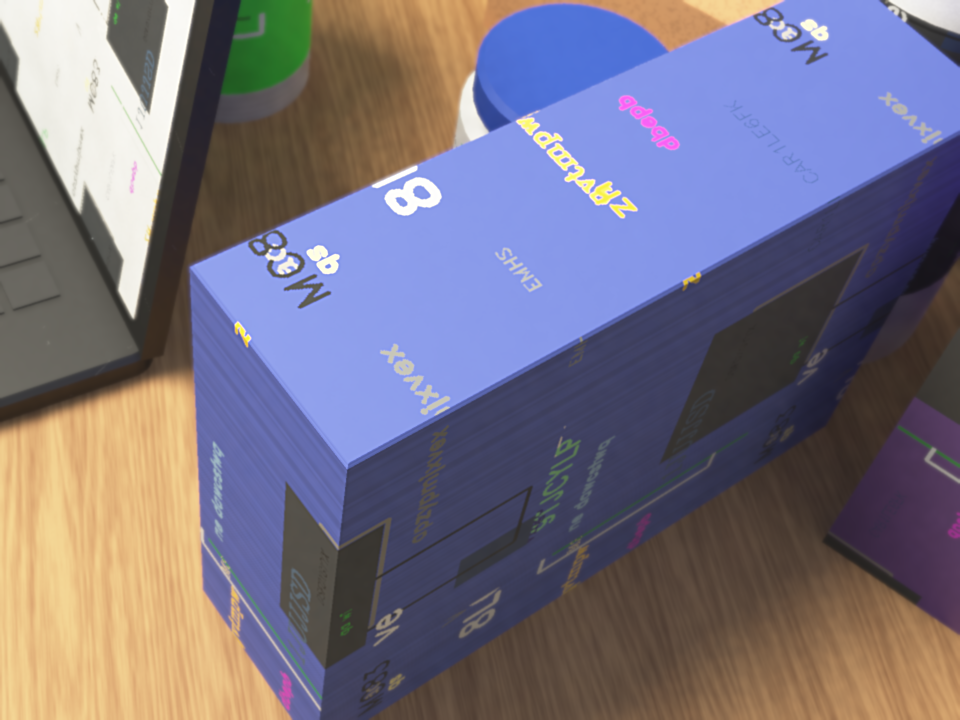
Point x=856, y=393 sits 531 mm from the camera.
The vector from point x=819, y=392 to point x=859, y=327 has a length of 33 mm.
Of the two, point x=819, y=392 and point x=831, y=289, the one nearest the camera is point x=831, y=289.
Going straight from point x=831, y=289 to point x=259, y=60 covers 243 mm.
Checking point x=259, y=60 against point x=859, y=327, the one with less depth is point x=859, y=327.
From where the picture was taken, point x=820, y=138 is about 379 mm away.
Looking through the camera, point x=630, y=103 is about 377 mm away.
